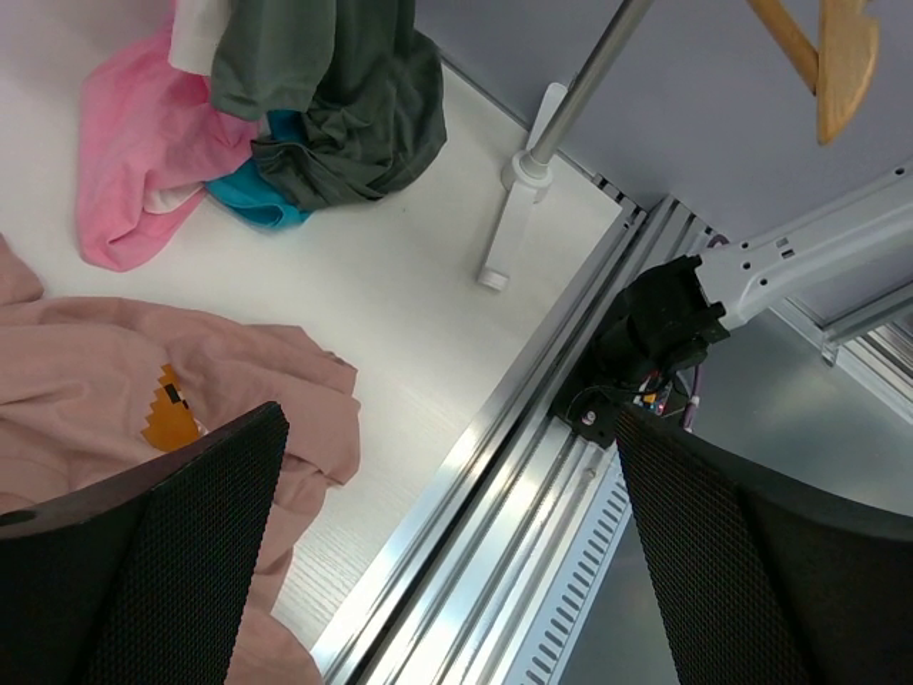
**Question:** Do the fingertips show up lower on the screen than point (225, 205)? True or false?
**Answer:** True.

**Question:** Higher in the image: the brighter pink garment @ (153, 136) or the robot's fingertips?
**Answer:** The brighter pink garment @ (153, 136).

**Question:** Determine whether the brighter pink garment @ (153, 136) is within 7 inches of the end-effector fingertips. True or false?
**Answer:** False.

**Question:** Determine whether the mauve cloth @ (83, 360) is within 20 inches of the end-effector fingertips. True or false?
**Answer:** True.

